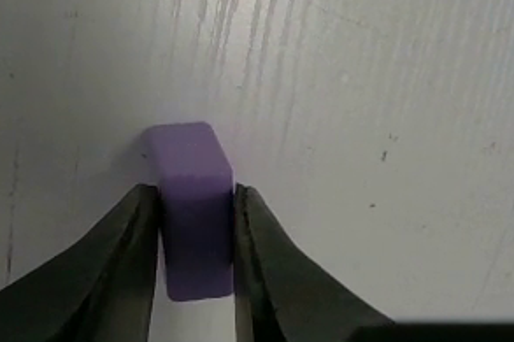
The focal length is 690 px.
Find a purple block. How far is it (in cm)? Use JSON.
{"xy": [185, 151], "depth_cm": 14.8}
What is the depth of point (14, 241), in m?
0.165
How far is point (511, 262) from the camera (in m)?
0.198
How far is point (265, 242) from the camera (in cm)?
11.0
